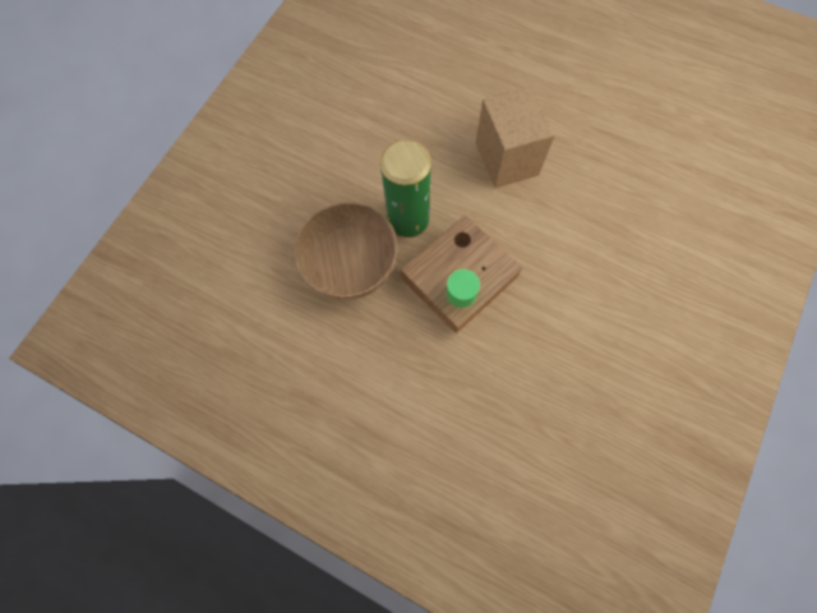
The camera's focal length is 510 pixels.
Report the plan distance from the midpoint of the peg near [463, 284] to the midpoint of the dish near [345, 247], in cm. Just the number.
14.5
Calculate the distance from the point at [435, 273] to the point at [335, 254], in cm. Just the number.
13.1
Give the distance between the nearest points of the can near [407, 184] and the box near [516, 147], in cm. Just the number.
9.4
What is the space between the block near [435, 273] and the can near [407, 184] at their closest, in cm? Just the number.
2.6
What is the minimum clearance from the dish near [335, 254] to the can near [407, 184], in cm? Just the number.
0.5
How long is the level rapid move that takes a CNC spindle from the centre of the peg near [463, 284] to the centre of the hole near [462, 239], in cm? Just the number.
6.8
